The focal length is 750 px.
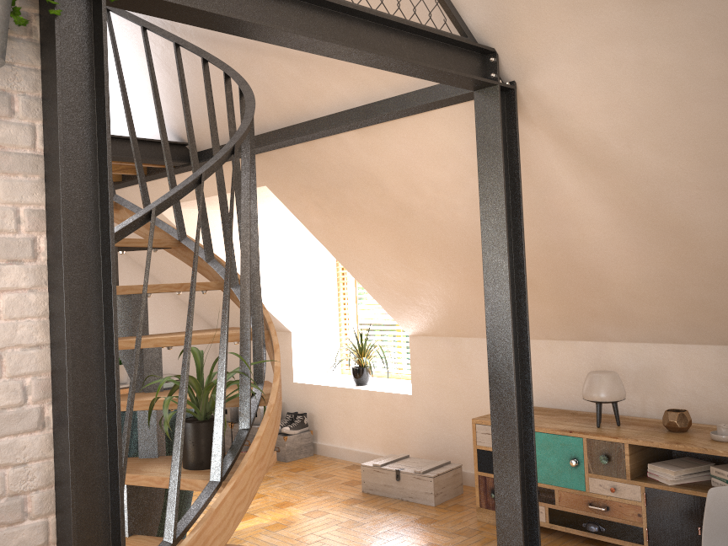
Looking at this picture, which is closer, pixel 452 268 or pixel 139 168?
pixel 139 168

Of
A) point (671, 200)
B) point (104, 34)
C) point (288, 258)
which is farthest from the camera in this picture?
point (288, 258)

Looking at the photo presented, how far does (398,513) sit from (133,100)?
3191 mm

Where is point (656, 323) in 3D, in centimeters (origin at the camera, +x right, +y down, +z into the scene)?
(168, 29, 432)

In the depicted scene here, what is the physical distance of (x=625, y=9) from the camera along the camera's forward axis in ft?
9.06

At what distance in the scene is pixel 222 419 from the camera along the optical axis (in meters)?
2.54

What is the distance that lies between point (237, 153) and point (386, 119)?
0.79 m

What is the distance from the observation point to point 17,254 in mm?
1849

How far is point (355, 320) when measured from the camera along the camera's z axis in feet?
23.9

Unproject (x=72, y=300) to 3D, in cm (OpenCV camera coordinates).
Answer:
(-75, 7, 190)

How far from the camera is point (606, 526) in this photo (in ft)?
13.5

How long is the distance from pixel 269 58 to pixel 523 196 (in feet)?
4.95

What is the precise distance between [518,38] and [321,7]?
3.11ft

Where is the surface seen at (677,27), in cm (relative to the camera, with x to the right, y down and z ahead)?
(115, -90, 273)

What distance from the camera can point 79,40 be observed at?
1.94 metres

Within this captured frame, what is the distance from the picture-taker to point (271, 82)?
13.2ft

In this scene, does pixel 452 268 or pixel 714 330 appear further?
pixel 452 268

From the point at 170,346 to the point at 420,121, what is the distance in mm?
1647

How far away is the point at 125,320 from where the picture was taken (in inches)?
133

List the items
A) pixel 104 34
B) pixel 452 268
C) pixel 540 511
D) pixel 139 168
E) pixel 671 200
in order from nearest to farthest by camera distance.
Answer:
1. pixel 104 34
2. pixel 671 200
3. pixel 139 168
4. pixel 540 511
5. pixel 452 268

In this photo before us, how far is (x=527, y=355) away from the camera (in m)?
3.27

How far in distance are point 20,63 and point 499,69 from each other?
2.05 meters

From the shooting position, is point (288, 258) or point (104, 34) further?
point (288, 258)
